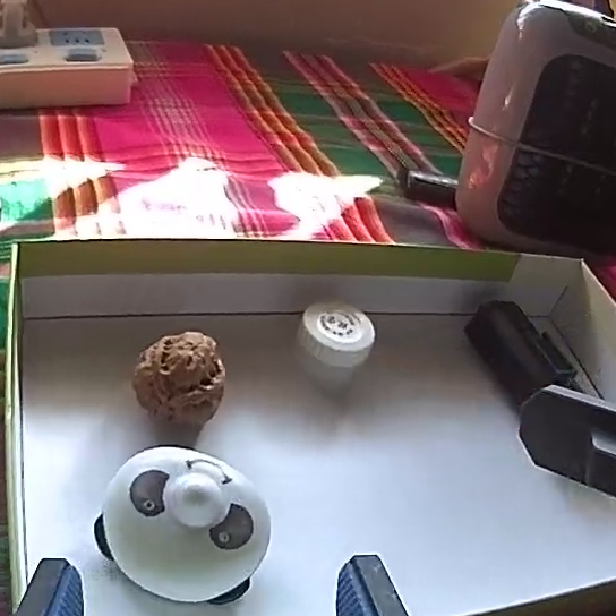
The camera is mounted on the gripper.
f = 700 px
If I push the walnut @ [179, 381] from its right side, will it move toward the centre or away from the centre of the photo?
1. away from the centre 2. toward the centre
1
If someone accidentally deleted half the image and the walnut vanished, which half went, right or left?
1. right 2. left
2
